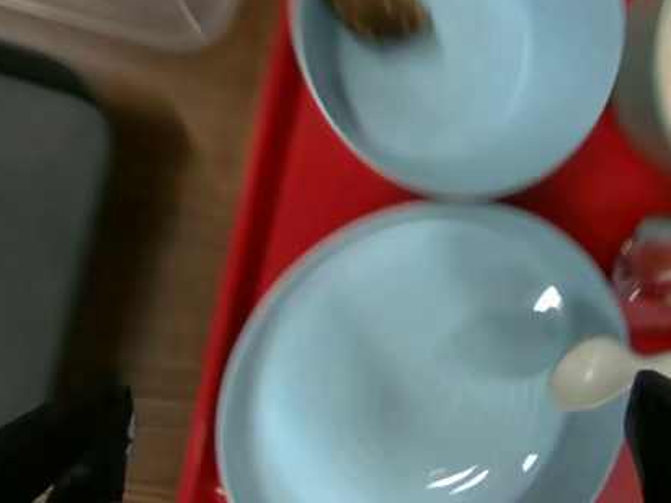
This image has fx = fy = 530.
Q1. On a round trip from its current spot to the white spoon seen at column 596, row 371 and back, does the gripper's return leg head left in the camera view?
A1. yes

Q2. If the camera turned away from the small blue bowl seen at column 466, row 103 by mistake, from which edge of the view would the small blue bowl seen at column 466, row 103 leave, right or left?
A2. right

